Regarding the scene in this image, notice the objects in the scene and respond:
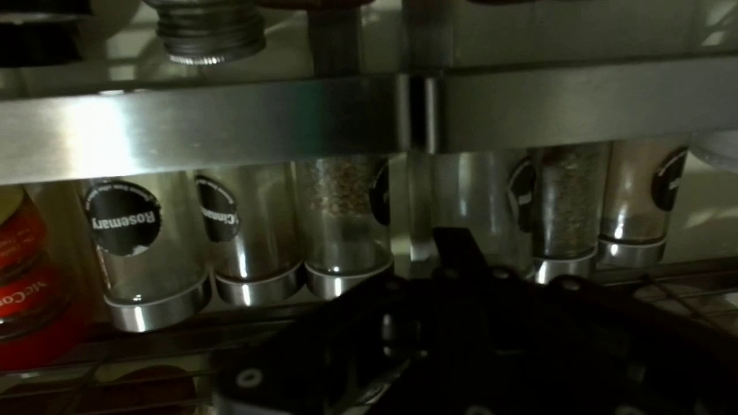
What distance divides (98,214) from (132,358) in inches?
3.74

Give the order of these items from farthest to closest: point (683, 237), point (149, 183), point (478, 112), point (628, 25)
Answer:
point (683, 237), point (628, 25), point (149, 183), point (478, 112)

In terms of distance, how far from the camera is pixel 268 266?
19.5 cm

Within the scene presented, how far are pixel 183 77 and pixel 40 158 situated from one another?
0.293ft

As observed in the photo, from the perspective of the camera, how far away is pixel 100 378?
209 mm

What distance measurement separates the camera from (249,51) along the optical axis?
174mm

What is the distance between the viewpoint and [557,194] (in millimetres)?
186

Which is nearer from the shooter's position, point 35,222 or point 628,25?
point 35,222

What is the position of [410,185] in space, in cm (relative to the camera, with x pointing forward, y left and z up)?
(22.6, -2.1, 1.3)

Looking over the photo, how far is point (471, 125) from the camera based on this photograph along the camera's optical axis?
0.450 feet

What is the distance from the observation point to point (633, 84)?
0.139 m

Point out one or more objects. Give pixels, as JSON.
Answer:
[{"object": "see-through jar", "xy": [461, 198]}]

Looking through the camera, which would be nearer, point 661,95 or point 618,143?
point 661,95

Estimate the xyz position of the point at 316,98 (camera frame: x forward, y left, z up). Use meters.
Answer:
(0.130, 0.017, 0.034)

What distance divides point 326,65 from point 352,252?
9.0 cm

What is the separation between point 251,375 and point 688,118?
15.9 centimetres

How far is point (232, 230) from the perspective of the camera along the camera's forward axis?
184mm

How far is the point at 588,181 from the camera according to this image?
18.4 cm
